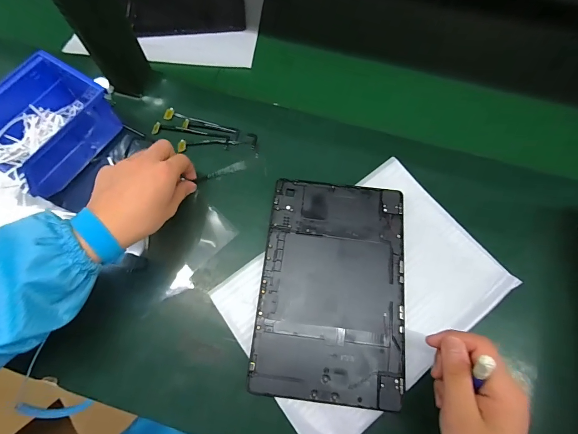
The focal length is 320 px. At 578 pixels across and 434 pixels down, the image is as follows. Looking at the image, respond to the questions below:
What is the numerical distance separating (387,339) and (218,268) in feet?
0.649

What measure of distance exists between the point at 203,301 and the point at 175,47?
1.217ft

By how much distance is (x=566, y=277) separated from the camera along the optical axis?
14.32 inches

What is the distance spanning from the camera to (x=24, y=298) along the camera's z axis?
0.249 meters

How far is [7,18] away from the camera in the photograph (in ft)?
1.970

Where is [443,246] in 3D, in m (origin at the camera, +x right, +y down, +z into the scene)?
(0.177, 0.034, 0.364)

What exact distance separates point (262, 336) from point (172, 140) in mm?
272

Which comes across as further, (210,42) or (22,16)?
(22,16)

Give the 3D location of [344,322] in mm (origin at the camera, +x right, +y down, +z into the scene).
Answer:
(59, 112, 337)

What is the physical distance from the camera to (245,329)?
13.19 inches

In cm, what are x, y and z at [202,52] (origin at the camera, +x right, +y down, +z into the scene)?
(-12.8, -24.4, 47.1)

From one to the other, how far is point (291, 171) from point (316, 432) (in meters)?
0.280

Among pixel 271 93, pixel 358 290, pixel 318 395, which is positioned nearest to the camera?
pixel 318 395

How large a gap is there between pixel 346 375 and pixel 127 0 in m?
0.622

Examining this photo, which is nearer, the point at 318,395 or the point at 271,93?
the point at 318,395

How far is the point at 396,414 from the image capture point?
0.307 m

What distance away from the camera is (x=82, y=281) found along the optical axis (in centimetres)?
28.1

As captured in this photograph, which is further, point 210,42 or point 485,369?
point 210,42

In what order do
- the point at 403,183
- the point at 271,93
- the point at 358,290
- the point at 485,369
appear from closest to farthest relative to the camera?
the point at 485,369 < the point at 358,290 < the point at 403,183 < the point at 271,93

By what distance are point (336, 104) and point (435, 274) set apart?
258 mm

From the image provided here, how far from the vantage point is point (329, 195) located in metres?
0.389

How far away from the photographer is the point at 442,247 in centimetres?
36.4

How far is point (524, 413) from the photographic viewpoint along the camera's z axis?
0.236 meters
